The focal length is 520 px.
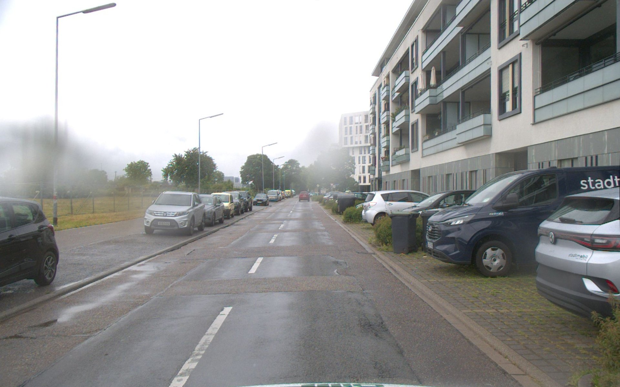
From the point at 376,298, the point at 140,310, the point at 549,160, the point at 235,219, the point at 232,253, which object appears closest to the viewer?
the point at 140,310

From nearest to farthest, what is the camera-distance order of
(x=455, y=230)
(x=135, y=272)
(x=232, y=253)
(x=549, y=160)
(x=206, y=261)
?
1. (x=455, y=230)
2. (x=135, y=272)
3. (x=206, y=261)
4. (x=232, y=253)
5. (x=549, y=160)

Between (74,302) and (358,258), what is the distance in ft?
22.0

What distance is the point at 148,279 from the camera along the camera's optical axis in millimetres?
10403

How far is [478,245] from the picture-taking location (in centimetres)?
978

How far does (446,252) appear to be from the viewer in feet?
32.3

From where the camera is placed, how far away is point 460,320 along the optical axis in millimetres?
6695

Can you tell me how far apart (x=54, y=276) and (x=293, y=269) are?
439 centimetres

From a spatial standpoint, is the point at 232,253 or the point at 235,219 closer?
the point at 232,253

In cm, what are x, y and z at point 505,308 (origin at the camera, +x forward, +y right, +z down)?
(706, 258, 152)

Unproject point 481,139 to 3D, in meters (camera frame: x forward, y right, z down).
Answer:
(29.43, 9.39, -2.76)

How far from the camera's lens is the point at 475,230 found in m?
9.59

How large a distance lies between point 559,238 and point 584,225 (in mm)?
377

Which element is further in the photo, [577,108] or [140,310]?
[577,108]

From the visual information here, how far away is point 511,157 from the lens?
26.8 meters

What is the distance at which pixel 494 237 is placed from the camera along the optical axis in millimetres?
9907

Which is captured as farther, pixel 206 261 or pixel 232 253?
pixel 232 253

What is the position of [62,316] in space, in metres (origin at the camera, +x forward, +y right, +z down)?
(7.10, -3.44, 1.64)

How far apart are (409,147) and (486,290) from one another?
1652 inches

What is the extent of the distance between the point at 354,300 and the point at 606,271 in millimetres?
3458

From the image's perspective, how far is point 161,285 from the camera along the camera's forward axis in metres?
9.50

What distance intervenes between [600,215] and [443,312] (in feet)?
8.68

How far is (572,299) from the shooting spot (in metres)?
5.41
